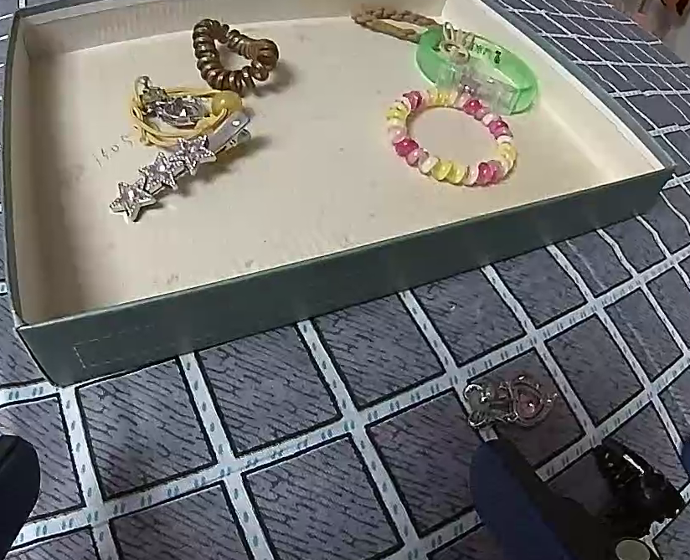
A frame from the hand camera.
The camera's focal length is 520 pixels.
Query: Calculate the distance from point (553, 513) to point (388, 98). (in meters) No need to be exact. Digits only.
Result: 0.21
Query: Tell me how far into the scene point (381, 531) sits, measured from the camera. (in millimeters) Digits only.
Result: 131
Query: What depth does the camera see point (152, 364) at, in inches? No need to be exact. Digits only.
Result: 6
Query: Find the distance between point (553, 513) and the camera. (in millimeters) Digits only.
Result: 82
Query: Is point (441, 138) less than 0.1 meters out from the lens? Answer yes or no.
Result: No.
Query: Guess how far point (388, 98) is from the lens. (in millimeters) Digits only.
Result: 251
